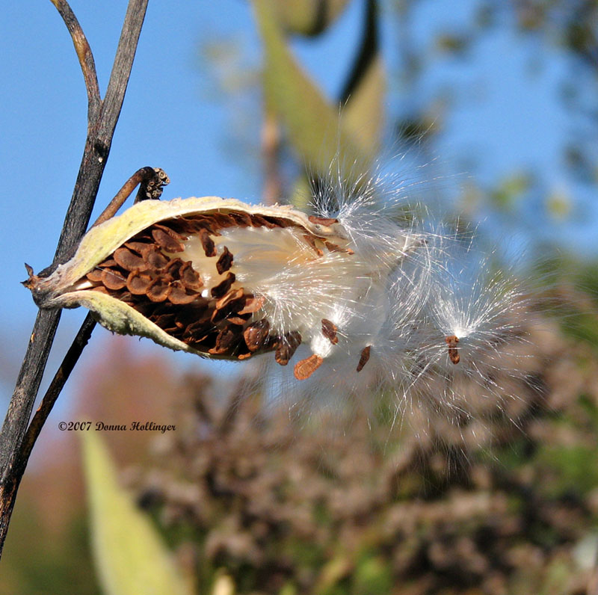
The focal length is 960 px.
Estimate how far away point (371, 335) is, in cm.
28.8
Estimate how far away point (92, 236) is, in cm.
23.2
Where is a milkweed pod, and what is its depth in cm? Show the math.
Pixel: (219, 277)
Edge pixels: (31, 271), (377, 283)
Span in pixels = √((377 − 31)² + (283 − 271)²) = 346 px
Real span ≈ 9.2 cm
Depth = focal length × real span / span in pixels = 960 × 9.2 / 346 = 25.5 cm
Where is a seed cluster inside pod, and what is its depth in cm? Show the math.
Pixel: (205, 283)
Edge pixels: (107, 259), (333, 326)
Span in pixels = √((333 − 107)² + (326 − 259)²) = 236 px
Real span ≈ 6.2 cm
Depth = focal length × real span / span in pixels = 960 × 6.2 / 236 = 25.2 cm
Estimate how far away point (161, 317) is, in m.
0.241
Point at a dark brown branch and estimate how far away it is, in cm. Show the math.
Pixel: (84, 333)
Edge pixels: (19, 470), (149, 167)
Span in pixels = √((149 − 19)² + (470 − 167)²) = 330 px
Real span ≈ 8.0 cm
Depth = focal length × real span / span in pixels = 960 × 8.0 / 330 = 23.3 cm
